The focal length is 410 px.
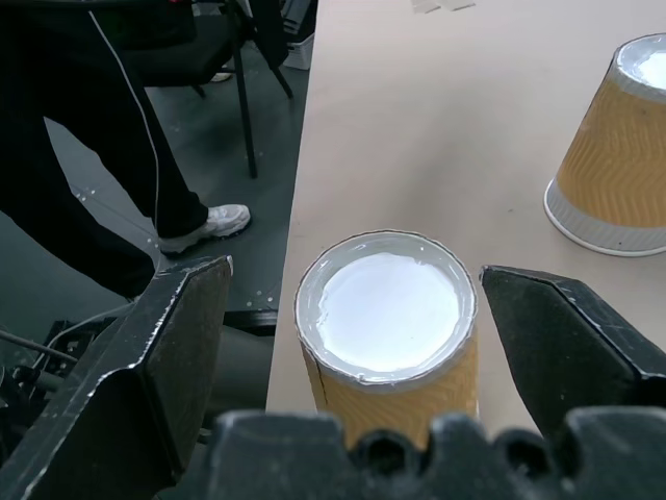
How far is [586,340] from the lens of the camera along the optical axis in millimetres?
65

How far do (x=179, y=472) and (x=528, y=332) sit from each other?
0.070 metres

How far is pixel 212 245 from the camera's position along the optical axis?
1.314m

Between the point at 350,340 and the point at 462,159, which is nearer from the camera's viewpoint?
the point at 350,340

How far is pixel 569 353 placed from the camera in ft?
0.227

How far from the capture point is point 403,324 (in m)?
0.119

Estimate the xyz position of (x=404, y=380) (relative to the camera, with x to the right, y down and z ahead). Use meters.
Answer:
(0.021, 0.034, 0.107)

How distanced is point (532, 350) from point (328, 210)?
0.668 feet

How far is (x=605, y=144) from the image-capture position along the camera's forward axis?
7.49 inches

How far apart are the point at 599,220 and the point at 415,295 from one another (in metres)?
0.148

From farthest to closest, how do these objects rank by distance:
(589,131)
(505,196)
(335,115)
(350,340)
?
(335,115)
(505,196)
(589,131)
(350,340)

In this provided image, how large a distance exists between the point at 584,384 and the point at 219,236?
1.313m

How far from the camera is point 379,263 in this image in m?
0.134

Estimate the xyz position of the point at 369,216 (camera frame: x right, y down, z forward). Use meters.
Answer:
(0.029, -0.022, 0.267)

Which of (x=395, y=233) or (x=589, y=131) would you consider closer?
(x=395, y=233)

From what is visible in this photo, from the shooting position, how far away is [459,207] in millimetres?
263

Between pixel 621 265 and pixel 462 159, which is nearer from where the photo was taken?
pixel 621 265

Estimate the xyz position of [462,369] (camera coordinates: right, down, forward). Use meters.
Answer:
(0.040, 0.035, 0.118)

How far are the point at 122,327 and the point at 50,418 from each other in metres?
0.015

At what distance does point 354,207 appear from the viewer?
274 millimetres

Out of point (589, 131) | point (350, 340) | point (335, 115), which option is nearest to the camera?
point (350, 340)

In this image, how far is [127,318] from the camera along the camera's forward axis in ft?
0.216

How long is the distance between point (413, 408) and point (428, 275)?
1.57 inches
